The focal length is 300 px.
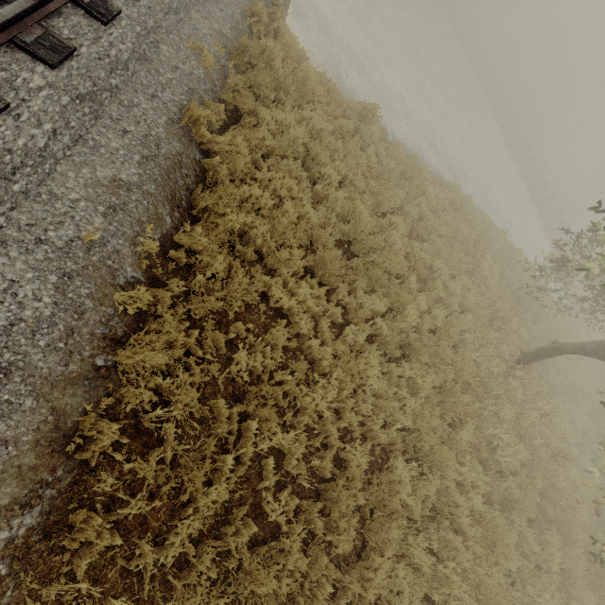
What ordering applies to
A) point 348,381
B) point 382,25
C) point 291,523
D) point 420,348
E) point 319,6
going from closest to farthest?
1. point 291,523
2. point 348,381
3. point 420,348
4. point 319,6
5. point 382,25

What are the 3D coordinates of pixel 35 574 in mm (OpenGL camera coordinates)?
(-2179, -2218, -2469)

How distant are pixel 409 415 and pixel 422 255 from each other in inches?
188

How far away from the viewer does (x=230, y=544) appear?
3301 mm

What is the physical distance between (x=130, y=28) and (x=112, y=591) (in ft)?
23.4

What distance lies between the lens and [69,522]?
269 cm

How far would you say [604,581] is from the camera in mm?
7277

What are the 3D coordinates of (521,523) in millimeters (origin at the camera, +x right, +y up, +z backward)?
(4651, -4692, -6430)

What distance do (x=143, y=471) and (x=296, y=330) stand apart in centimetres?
281

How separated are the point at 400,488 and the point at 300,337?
274 cm

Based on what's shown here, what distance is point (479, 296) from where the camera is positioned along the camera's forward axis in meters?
10.5

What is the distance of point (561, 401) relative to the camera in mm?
10703

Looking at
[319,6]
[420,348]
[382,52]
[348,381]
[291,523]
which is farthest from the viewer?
[382,52]

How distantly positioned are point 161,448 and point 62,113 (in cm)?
396

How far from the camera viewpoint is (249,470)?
12.8ft

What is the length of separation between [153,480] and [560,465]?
10165 millimetres

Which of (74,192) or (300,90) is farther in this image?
(300,90)

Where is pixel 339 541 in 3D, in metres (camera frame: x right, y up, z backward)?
(0.47, -3.02, -3.82)

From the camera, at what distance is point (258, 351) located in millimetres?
4641

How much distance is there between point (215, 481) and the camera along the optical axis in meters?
3.49

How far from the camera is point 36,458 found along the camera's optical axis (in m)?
2.53

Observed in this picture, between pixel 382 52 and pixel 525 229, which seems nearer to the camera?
pixel 382 52

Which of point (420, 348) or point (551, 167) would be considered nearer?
point (420, 348)
